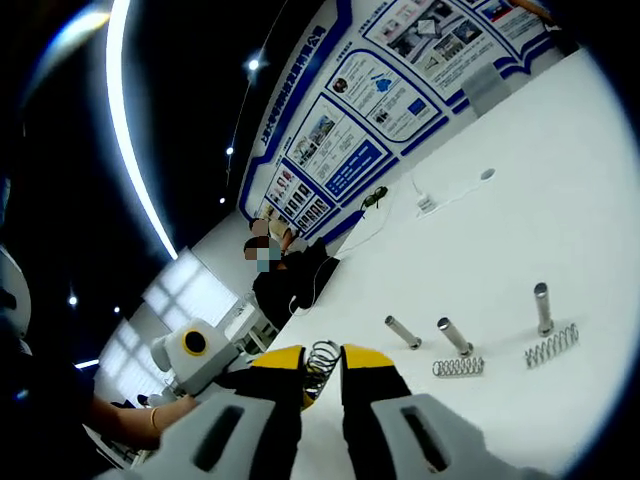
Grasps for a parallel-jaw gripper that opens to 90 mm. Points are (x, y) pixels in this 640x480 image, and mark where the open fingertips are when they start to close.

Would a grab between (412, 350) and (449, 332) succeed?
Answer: No

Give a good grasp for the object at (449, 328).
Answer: [[437, 356], [479, 333]]

